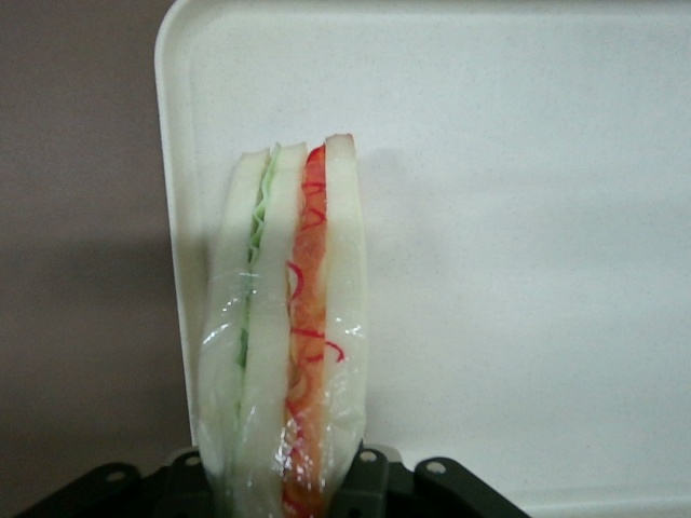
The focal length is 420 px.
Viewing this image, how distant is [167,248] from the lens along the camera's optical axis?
191 millimetres

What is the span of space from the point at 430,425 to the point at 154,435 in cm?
13.7

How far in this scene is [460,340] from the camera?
0.206 m

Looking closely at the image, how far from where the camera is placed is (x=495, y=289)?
0.670 feet

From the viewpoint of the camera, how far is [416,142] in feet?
0.624

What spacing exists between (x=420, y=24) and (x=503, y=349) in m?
0.157

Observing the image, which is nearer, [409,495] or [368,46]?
[409,495]

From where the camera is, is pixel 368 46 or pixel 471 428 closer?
pixel 368 46

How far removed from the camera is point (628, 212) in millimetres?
204

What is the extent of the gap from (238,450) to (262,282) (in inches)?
2.02

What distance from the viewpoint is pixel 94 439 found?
0.666 ft

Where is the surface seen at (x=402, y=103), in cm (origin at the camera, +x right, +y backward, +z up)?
(2.4, -18.7, 7.2)

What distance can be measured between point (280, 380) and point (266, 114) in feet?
0.391

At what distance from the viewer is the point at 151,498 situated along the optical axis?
0.340ft

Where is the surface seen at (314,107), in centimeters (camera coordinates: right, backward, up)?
(-1.5, -18.4, 6.9)

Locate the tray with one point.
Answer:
[518,162]

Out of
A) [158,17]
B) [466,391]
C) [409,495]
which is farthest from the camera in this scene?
[466,391]

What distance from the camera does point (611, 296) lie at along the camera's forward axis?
0.210m
